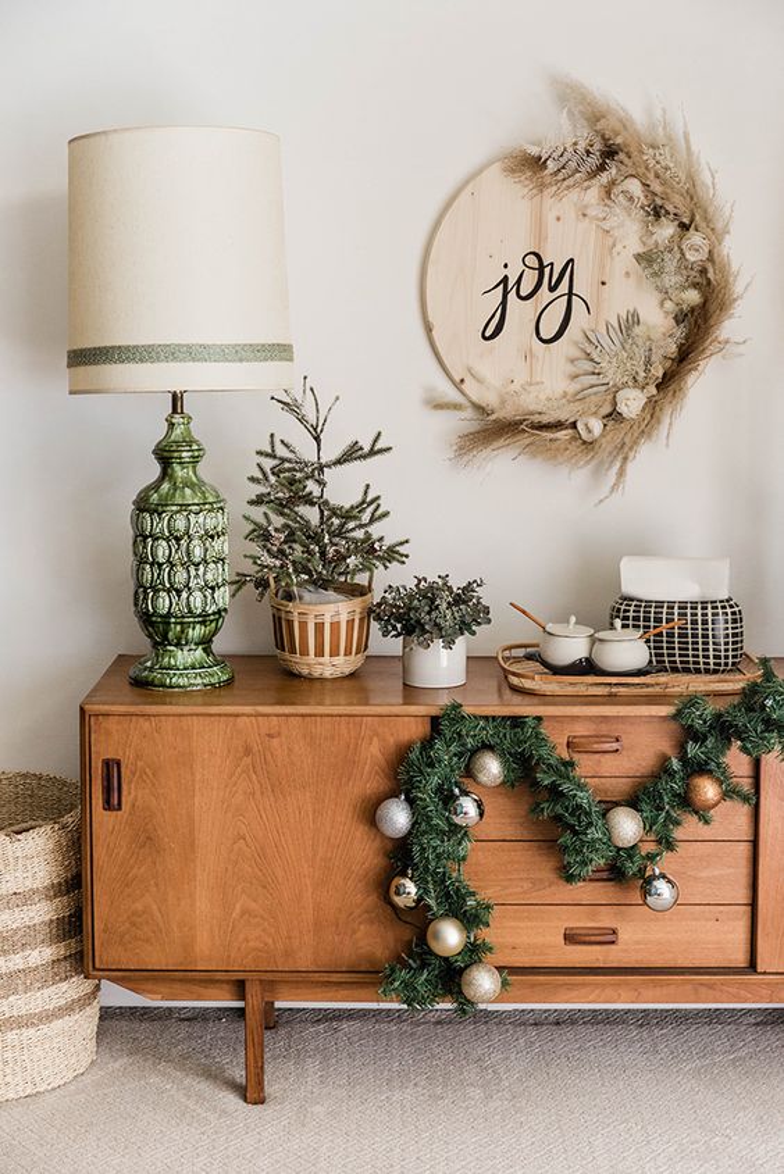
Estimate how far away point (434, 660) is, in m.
2.48
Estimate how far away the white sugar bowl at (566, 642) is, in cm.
248.2
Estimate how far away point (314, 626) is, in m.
2.52
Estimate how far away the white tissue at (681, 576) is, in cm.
256.6
